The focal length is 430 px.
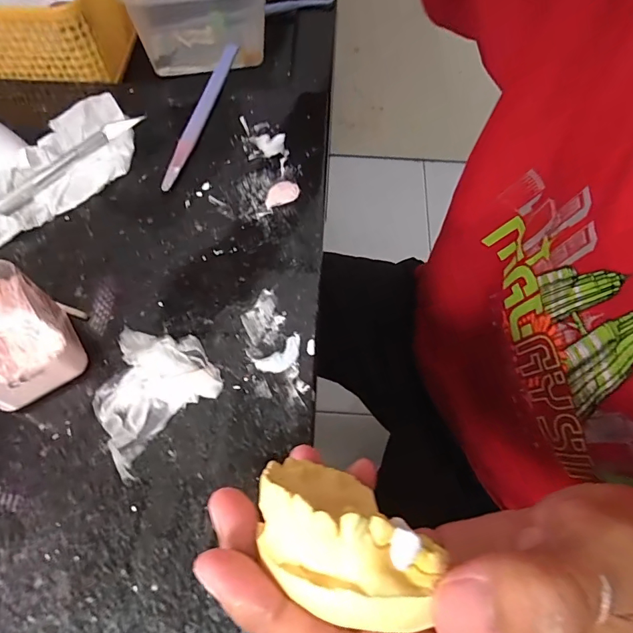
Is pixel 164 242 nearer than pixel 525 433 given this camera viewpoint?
Yes

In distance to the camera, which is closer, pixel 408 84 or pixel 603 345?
pixel 603 345

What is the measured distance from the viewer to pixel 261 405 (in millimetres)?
193

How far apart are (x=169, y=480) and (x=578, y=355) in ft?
0.76

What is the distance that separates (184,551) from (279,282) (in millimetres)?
127

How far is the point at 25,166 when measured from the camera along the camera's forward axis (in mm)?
234

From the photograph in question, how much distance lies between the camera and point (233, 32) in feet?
1.15

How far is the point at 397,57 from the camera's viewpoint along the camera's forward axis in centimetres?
107.2

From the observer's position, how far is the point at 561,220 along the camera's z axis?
25.4cm

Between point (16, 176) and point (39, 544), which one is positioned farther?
point (16, 176)

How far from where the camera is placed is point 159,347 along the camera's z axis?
202 millimetres

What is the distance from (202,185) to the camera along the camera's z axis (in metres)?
0.25

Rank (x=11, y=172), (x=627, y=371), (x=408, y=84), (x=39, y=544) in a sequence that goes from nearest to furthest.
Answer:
(x=39, y=544)
(x=627, y=371)
(x=11, y=172)
(x=408, y=84)

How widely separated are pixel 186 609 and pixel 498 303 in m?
0.29

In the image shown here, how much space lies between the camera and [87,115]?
25.0cm

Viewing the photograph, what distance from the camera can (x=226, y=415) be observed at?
0.19 m

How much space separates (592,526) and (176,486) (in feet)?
0.48

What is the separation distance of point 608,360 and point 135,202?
27.0 centimetres

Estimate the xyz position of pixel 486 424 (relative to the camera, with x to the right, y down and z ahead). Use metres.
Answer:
(0.159, 0.101, 0.403)

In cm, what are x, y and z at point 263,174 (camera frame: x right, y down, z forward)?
(-3.2, -8.4, 25.7)

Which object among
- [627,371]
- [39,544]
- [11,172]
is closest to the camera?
[39,544]

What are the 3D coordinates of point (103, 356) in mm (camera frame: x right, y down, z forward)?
(-101, 19, 203)

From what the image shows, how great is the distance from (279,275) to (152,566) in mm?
140
